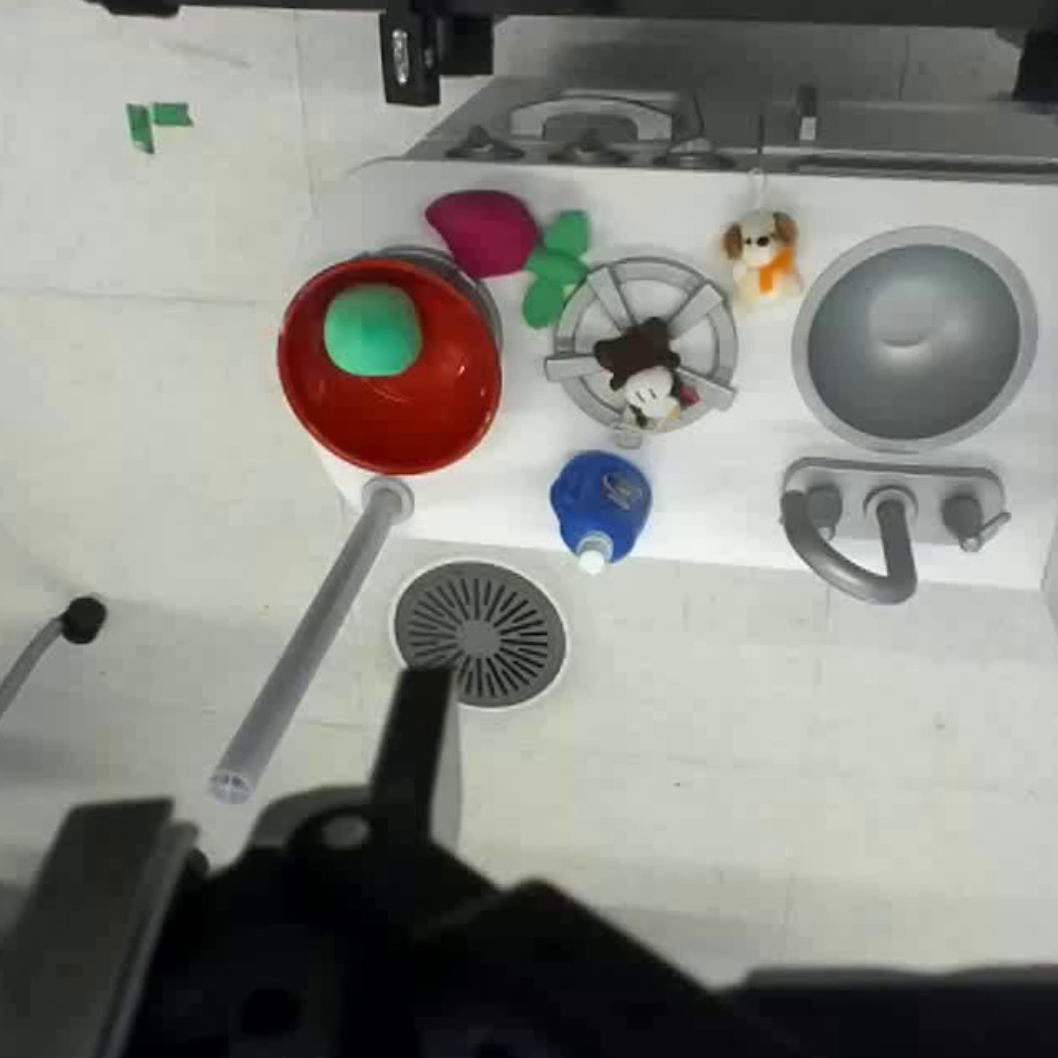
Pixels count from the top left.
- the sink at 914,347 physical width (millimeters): 152
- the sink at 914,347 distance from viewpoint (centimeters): 86.5
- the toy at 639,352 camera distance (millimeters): 864
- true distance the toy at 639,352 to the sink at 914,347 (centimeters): 19.6
